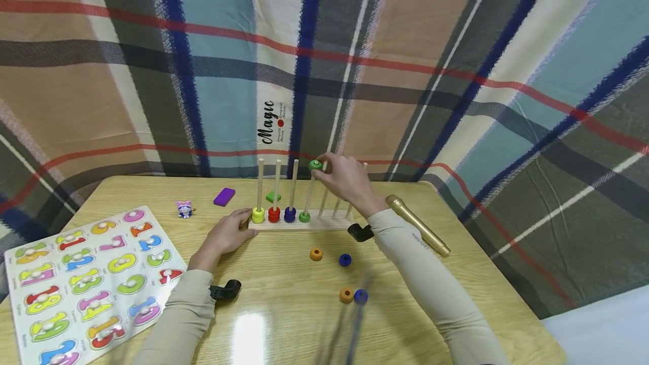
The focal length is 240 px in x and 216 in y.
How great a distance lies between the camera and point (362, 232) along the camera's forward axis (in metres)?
0.439

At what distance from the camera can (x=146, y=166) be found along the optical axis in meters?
0.665

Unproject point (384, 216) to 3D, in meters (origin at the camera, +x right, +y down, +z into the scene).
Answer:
(0.089, 0.062, 0.398)

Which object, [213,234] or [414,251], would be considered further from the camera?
[213,234]

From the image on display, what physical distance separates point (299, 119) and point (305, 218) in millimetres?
286

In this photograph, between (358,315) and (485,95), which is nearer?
(358,315)

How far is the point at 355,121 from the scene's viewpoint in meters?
0.641

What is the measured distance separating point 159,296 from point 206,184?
332 millimetres

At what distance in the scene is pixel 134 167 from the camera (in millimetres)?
666

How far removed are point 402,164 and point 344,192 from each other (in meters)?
0.445

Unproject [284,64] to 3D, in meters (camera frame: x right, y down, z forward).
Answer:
(-0.101, -0.283, 0.517)

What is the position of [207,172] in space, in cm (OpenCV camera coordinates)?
(-36.0, -3.3, 69.9)

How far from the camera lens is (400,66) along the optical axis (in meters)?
0.557

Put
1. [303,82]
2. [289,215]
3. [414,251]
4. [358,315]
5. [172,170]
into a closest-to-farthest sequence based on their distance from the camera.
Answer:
[414,251] < [358,315] < [303,82] < [289,215] < [172,170]

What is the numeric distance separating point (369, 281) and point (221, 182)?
1.605 ft

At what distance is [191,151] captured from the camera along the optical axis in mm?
641

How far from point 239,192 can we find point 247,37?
1.349 feet

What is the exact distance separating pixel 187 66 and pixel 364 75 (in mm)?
377

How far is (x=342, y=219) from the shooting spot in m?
0.654

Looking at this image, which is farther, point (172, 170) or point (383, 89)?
point (172, 170)

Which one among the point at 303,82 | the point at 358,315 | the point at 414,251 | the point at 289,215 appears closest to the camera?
the point at 414,251

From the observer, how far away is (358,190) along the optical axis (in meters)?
0.411

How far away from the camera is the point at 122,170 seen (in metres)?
0.670
